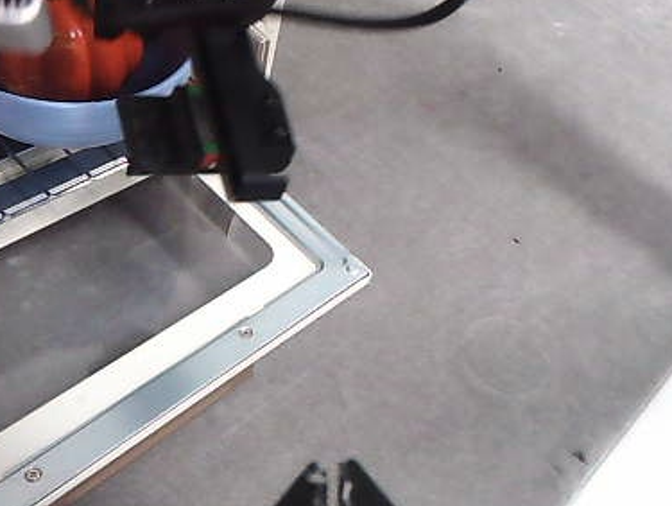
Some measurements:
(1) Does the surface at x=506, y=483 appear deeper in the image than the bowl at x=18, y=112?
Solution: Yes
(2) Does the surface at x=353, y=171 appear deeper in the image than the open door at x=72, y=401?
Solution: Yes
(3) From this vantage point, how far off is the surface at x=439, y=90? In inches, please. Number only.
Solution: 25.7
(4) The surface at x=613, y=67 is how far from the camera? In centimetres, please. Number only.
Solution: 73.1
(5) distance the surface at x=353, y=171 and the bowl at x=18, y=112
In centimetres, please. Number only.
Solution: 24.7
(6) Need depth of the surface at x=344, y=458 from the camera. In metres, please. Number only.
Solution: 0.430
